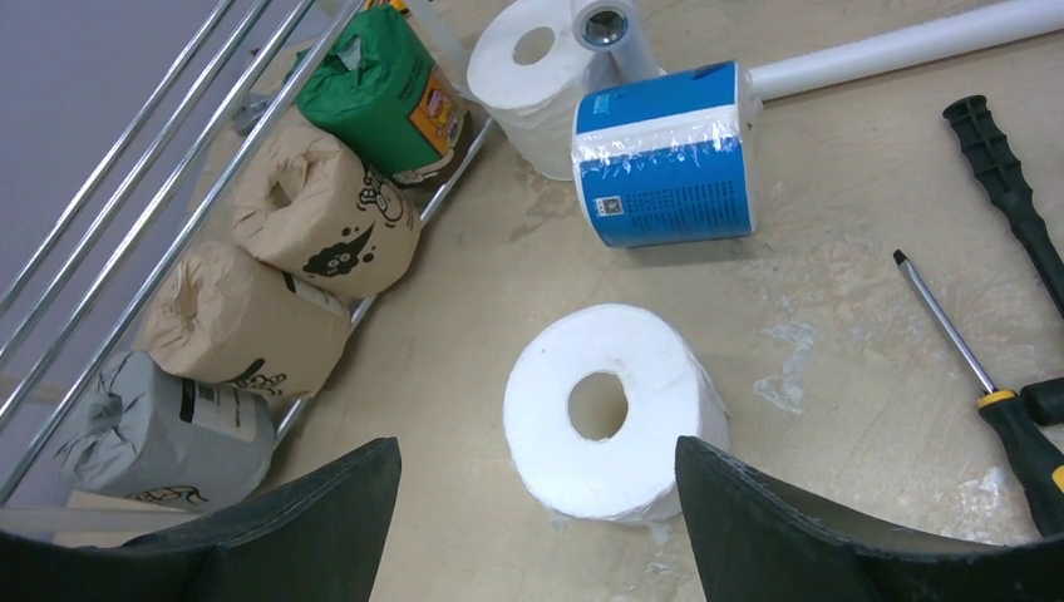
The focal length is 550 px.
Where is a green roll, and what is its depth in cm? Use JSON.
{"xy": [378, 97], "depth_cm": 40.3}
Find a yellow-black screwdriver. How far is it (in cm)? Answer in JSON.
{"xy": [1035, 458], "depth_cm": 26.5}
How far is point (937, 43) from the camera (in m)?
0.355
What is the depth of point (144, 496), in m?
0.398
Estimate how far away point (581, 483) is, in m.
0.274
